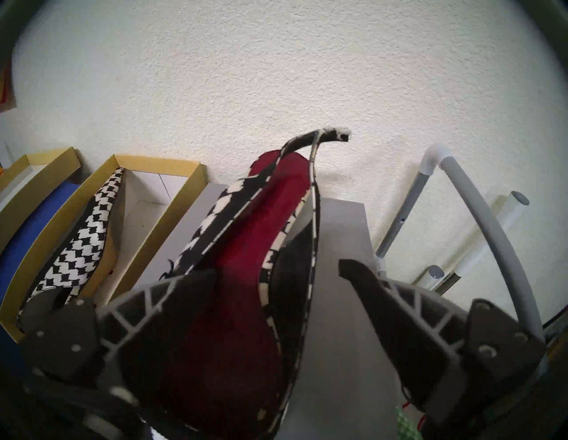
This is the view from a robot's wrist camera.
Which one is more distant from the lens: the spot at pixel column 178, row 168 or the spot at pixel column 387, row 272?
the spot at pixel column 387, row 272

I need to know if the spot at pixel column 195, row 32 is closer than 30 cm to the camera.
yes

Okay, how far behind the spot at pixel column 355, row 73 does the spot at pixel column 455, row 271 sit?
roughly 12.3 cm

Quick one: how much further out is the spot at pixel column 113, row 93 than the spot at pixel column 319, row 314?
roughly 9.4 cm

